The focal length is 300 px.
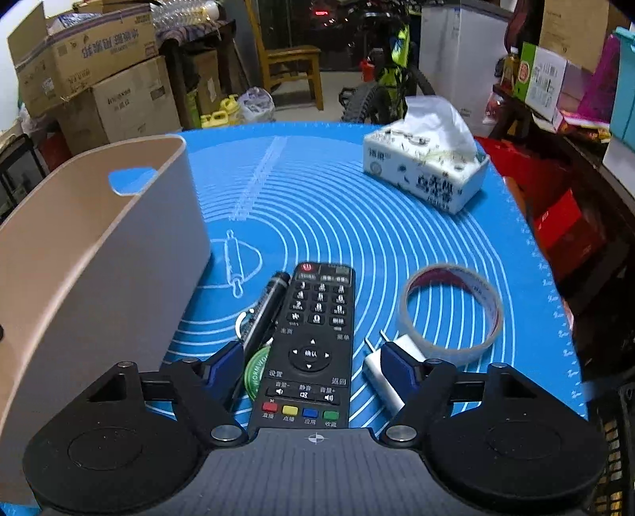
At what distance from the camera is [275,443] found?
54mm

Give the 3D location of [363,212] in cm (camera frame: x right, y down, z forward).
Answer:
(4.9, -7.0, 30.5)

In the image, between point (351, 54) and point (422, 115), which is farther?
point (351, 54)

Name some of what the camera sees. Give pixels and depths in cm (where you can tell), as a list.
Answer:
- white charger (376,371)
- blue mat (317,214): 30.6 cm
- green round tag (258,367)
- basket (99,237)
- tissue box (424,174): 28.9 cm
- black marker (264,313): 20.8 cm

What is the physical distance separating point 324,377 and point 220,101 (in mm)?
1707

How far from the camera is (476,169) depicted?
271mm

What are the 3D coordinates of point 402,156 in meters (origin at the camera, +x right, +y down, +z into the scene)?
(0.094, -0.134, 0.298)

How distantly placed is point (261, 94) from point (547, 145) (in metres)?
1.505

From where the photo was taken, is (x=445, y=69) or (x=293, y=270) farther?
(x=445, y=69)

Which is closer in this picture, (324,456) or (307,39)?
(324,456)

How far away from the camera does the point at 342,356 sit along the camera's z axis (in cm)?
16.7

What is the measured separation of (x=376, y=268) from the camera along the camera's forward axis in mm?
254

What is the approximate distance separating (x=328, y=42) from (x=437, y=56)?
180.6cm

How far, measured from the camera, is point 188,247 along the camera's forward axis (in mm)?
216

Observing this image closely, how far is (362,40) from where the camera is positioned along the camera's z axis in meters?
2.216

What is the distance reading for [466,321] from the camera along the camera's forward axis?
0.214m

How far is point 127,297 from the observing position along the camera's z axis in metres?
0.147

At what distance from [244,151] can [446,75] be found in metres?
1.183
